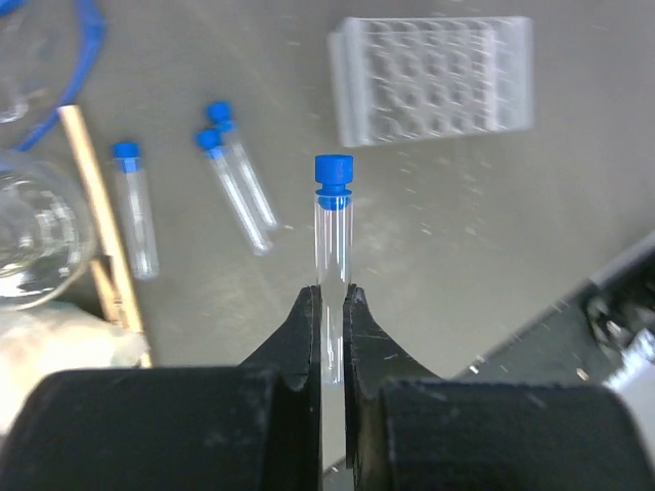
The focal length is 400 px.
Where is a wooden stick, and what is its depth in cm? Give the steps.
Location: (69, 113)
Edges: (68, 105), (138, 331)
Apparent size = sqrt((138 - 68)**2 + (331 - 105)**2) = 237 px
True size ~ 13.7 cm
Distance = focal length * true size / apparent size = 400 * 13.7 / 237 = 23.1 cm
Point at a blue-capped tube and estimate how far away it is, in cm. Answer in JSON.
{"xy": [333, 207], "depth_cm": 12.9}
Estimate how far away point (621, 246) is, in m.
0.394
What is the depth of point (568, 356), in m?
0.391
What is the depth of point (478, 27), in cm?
27.4
